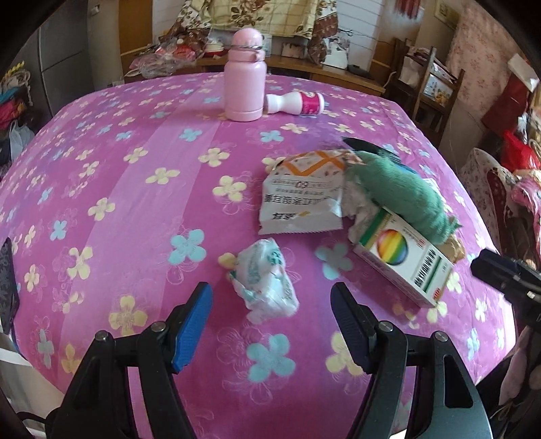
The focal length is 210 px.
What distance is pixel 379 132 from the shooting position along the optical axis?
0.376 meters

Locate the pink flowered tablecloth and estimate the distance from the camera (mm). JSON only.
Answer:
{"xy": [135, 209], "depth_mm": 194}

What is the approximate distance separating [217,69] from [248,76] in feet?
3.859

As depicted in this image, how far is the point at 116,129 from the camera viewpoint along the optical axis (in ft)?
0.978

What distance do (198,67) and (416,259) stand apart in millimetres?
1443

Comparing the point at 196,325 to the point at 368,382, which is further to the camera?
the point at 368,382

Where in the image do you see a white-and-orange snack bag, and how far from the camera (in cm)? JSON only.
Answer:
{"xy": [301, 199], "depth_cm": 19.4}

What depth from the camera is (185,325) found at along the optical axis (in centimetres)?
7.8

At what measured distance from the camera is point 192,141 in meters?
0.272

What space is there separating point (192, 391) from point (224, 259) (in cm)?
11.4

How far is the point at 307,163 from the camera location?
0.687 feet

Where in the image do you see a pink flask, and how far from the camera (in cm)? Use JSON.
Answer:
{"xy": [245, 84], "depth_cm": 26.1}

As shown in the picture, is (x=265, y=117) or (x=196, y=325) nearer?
(x=196, y=325)

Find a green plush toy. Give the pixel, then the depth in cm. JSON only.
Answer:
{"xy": [396, 192], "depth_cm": 15.5}

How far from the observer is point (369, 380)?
12.3cm

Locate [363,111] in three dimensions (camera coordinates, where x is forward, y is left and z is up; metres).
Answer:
(0.451, -0.254, 0.327)

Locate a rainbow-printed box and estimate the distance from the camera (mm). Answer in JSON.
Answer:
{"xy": [402, 257], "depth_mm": 158}

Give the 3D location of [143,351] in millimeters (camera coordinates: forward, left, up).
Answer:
(57, 47, -44)

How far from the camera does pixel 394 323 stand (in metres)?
0.152

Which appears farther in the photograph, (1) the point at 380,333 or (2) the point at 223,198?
(2) the point at 223,198

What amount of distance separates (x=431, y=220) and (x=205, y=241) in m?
0.211

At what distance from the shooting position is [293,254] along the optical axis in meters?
0.184

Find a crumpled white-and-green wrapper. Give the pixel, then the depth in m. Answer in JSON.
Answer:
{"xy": [267, 284], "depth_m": 0.127}
